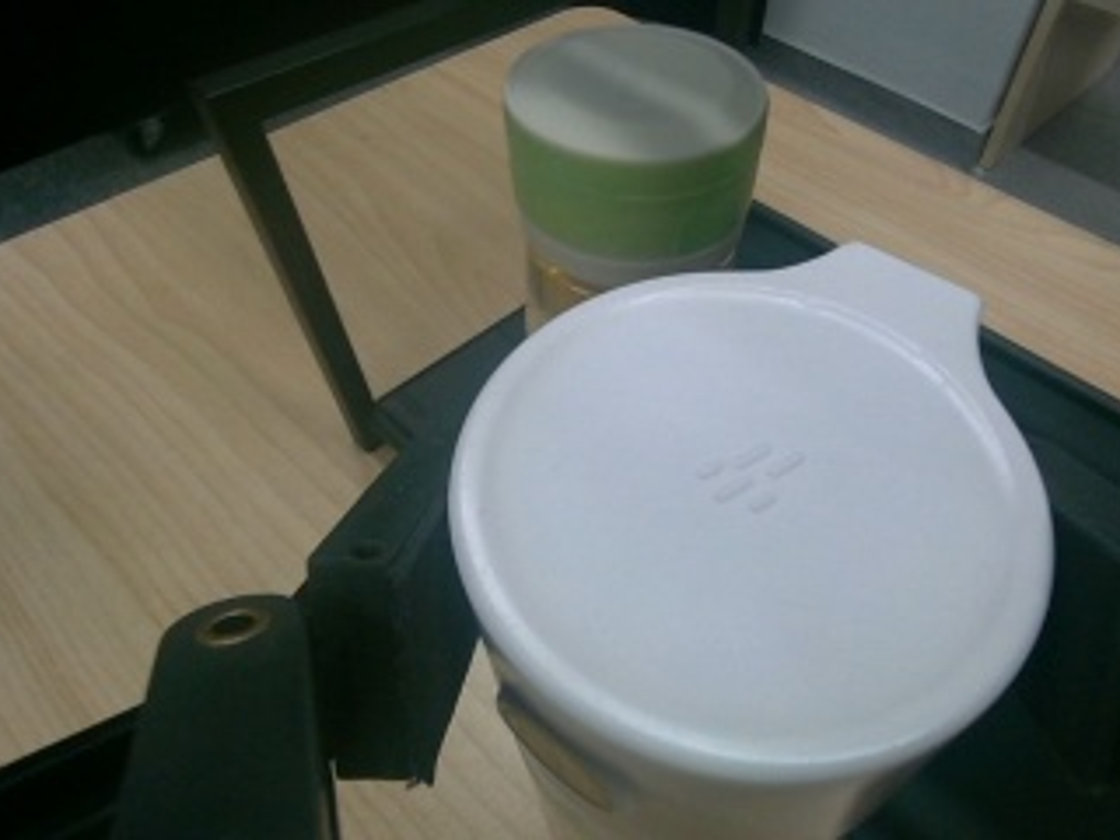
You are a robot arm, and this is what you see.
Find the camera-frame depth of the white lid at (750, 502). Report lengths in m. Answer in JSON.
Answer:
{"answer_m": 0.078}
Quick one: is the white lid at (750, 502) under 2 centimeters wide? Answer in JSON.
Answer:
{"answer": false}
